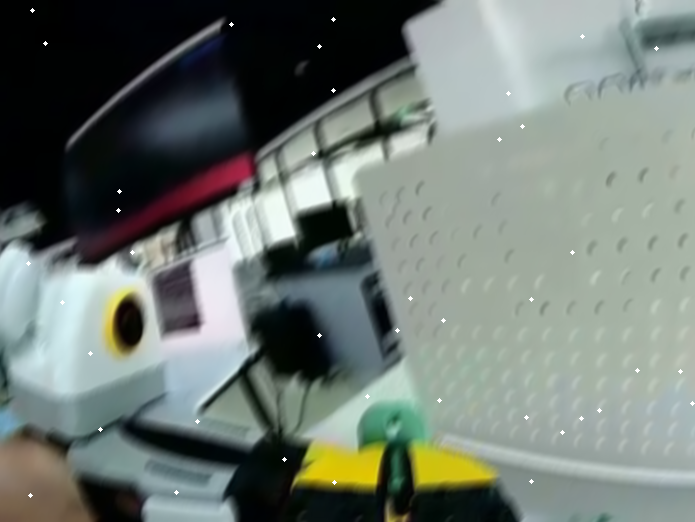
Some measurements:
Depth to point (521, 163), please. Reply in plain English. Approximately 0.26 metres.
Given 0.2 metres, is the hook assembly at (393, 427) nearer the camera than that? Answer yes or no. yes
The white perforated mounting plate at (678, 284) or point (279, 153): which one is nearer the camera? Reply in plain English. That's the white perforated mounting plate at (678, 284).
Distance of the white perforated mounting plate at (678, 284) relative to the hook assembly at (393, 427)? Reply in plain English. About 0.24 metres apart.
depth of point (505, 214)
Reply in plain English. 0.29 metres.
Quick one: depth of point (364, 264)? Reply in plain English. It's about 2.45 metres away.
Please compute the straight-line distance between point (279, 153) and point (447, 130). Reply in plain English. The distance is about 3.43 metres.
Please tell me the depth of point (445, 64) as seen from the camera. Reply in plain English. I'd estimate 2.48 metres.
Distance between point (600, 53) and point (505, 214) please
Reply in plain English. Around 2.60 metres, point to point.
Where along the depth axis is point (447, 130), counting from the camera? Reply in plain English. I'd estimate 2.65 metres.
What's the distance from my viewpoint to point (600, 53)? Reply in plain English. 1.75 metres, roughly.
